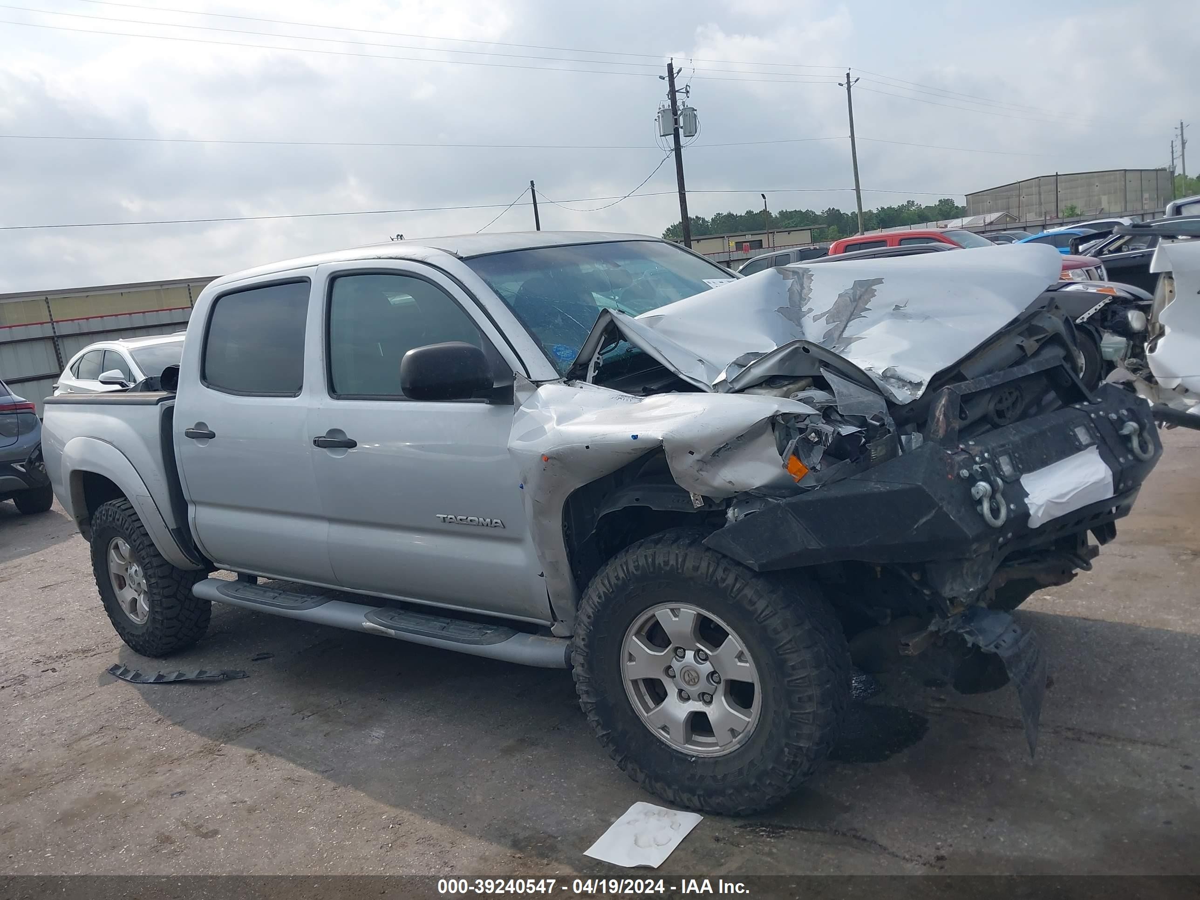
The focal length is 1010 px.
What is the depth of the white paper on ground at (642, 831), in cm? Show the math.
Opposite edges: (584, 853), (702, 816)
Real span ≈ 38.8 cm
Span in pixels = √((702 - 584)² + (853 - 816)²) = 124 px
Depth = focal length × real span / span in pixels = 1010 × 38.8 / 124 = 316.0 cm
